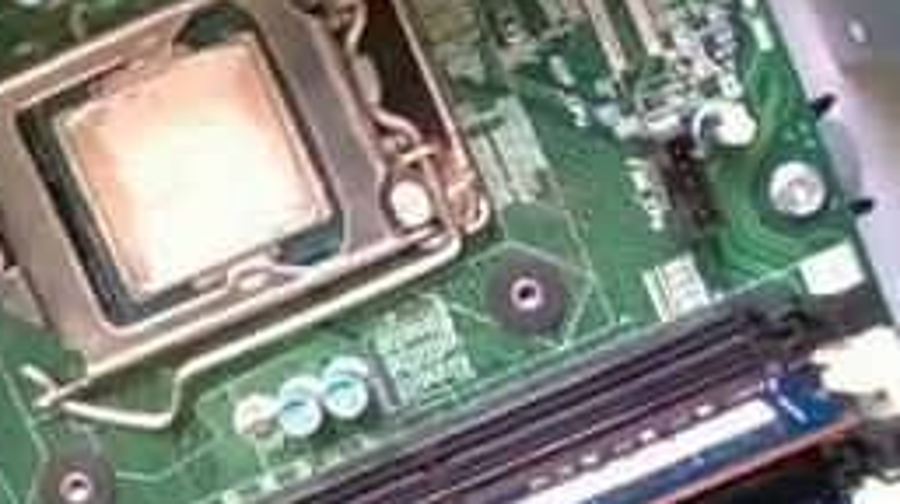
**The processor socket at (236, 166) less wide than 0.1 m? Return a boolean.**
True

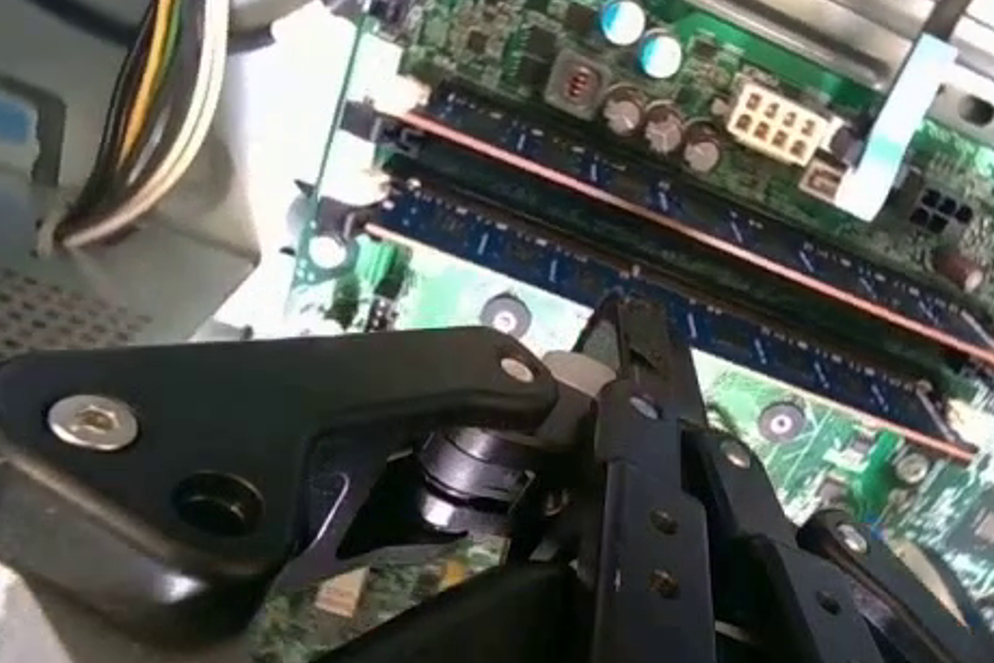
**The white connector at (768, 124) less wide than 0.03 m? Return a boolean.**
True

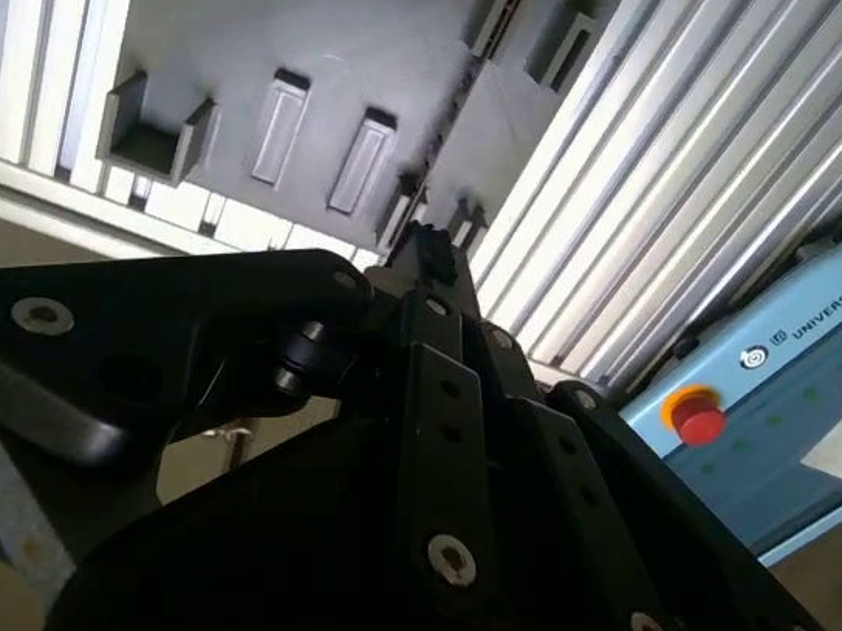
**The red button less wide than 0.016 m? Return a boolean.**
False

